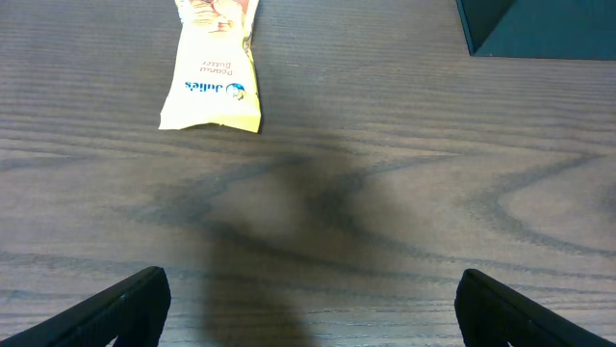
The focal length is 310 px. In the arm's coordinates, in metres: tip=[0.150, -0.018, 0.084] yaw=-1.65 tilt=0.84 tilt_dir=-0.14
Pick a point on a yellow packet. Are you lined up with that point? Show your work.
Yellow packet: at (213, 96)
Going straight down, the gripper lands at: (296, 291)
Gap right in the picture ≈ -0.059 m
Gap up in the picture ≈ 0.119 m
Picture right, in the arm's axes = (cos(yaw), sin(yaw)) = (cos(-1.65), sin(-1.65)) = (-0.079, -0.997)
Picture up, in the arm's axes = (-sin(yaw), cos(yaw)) = (0.997, -0.079)
Move = gap right × picture right + gap up × picture up = -0.059 × (-0.079, -0.997) + 0.119 × (0.997, -0.079) = (0.123, 0.049) m
Goal = tip + move = (0.150, -0.018) + (0.123, 0.049) = (0.273, 0.031) m
Length of the move = √(0.123² + 0.049²) = 0.132 m
Lined up (within 0.02 m)? 0.132 ≥ 0.02, so no
